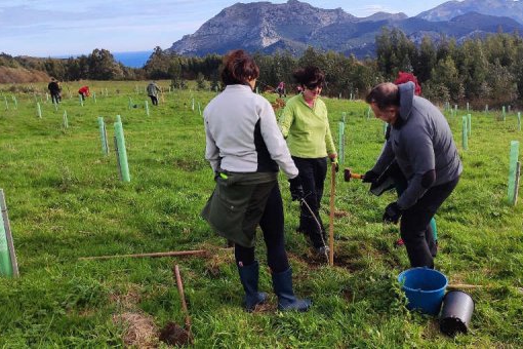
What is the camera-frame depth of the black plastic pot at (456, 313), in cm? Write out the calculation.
Edge pixels: (455, 289), (455, 335)
Real size parallel to the image plane: about 35.5 cm
Size in pixels = 335 - 289 = 46 px
Focal length: about 460 px
Depth = focal length * real size / size in pixels = 460 * 35.5 / 46 = 355.0 cm
